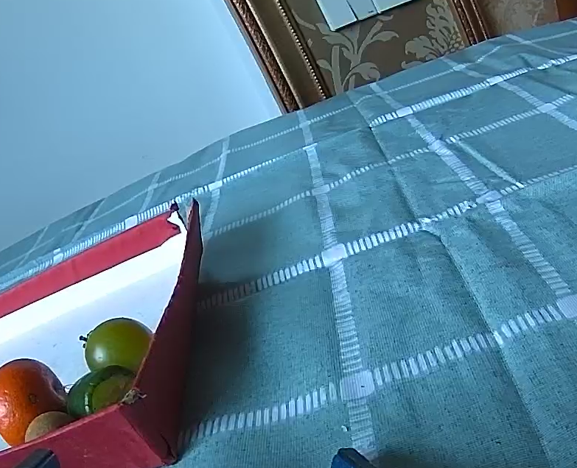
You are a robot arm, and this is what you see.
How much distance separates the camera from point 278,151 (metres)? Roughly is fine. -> 0.53 metres
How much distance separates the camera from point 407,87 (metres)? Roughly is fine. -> 0.55 metres
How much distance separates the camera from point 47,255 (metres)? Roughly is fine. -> 0.54 metres
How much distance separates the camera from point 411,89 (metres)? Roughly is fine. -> 0.54 metres
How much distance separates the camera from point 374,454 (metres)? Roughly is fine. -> 0.16 metres
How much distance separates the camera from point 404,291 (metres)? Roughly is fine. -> 0.24 metres
